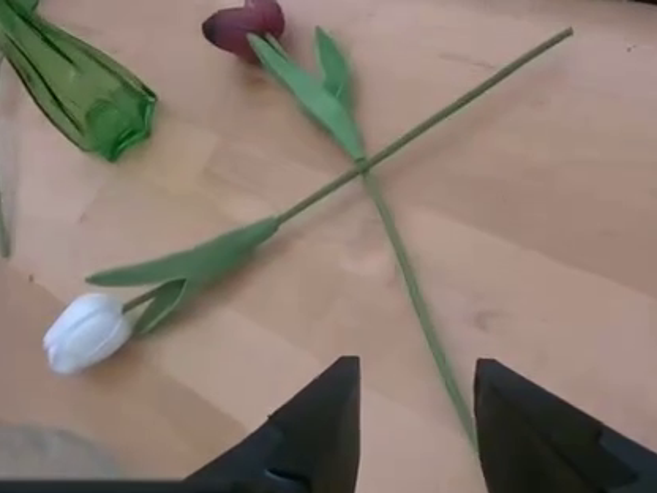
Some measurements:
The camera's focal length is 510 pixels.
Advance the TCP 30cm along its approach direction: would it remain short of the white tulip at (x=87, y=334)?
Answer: No.
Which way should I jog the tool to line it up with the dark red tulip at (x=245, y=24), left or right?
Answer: Left.
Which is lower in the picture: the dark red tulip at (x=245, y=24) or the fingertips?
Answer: The fingertips.
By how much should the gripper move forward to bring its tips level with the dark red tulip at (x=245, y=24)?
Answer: 25.8cm.
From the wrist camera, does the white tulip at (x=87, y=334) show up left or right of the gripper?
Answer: Left.
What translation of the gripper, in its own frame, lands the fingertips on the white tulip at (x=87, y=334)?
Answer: Left by 16.0cm, down by 6.1cm and forward by 14.4cm.
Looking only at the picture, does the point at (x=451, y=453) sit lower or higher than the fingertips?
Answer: Lower.
